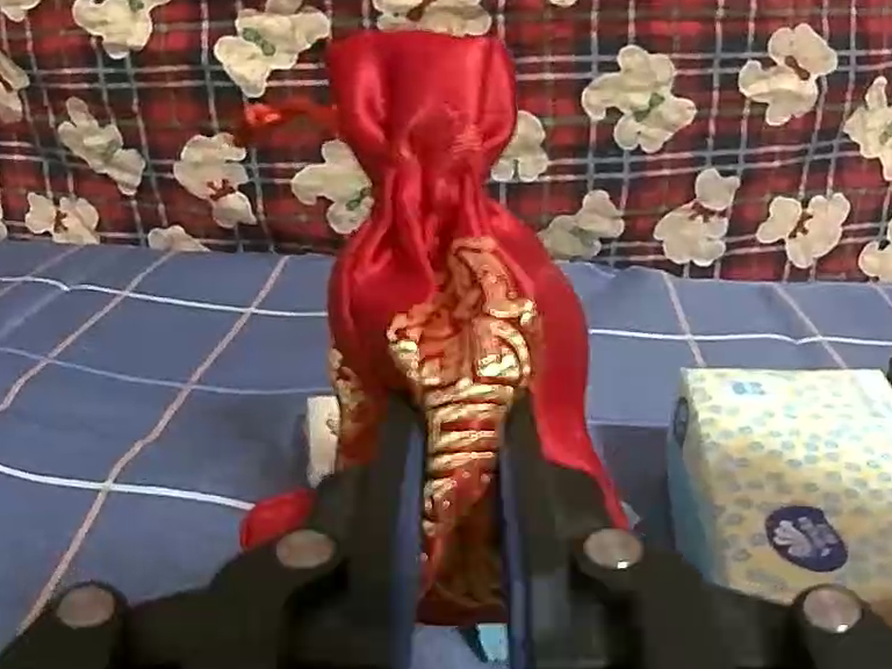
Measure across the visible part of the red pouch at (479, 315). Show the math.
Actual size ≈ 4.5 cm
Edge pixels: (333, 345), (575, 296)
Apparent size = √((575 - 333)² + (345 - 296)²) = 247 px
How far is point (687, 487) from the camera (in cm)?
22.3
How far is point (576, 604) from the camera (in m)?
0.07
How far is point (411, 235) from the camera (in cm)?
12.4
